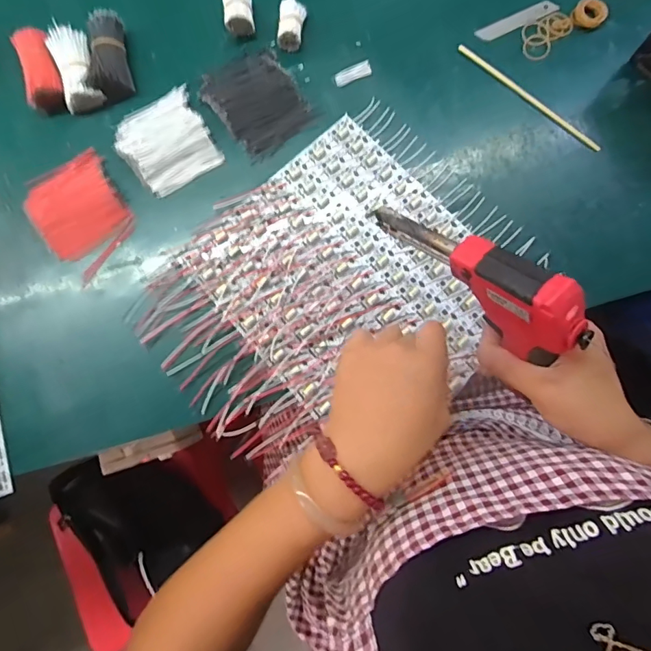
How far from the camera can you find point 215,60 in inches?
19.67

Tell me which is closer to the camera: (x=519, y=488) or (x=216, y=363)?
(x=519, y=488)

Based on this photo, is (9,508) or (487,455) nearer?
(487,455)

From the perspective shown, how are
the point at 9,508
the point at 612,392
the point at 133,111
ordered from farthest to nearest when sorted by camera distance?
1. the point at 9,508
2. the point at 133,111
3. the point at 612,392

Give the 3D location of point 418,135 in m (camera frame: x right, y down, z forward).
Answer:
(0.102, -0.211, 0.473)

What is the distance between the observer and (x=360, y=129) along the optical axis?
1.569 ft

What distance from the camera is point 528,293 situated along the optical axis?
0.875ft

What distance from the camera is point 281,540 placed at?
307mm

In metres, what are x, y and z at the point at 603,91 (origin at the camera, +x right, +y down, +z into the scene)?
(0.316, -0.267, 0.476)

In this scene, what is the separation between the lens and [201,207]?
1.571ft

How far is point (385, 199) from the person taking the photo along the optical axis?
46.5 centimetres

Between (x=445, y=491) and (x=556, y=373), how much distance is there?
10.9cm

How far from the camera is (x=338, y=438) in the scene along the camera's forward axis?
0.983ft

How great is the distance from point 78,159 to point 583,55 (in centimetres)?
58.3

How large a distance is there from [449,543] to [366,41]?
1.663 feet

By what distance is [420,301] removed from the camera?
0.450 m

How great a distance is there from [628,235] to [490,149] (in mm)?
165

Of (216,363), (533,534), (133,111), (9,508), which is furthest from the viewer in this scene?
(9,508)

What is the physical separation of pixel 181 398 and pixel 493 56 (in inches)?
19.68

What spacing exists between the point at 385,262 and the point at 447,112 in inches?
7.50

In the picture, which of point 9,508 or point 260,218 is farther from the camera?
point 9,508

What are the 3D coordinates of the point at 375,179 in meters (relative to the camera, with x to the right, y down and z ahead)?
(0.055, -0.159, 0.469)

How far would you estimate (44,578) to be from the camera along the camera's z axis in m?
1.140
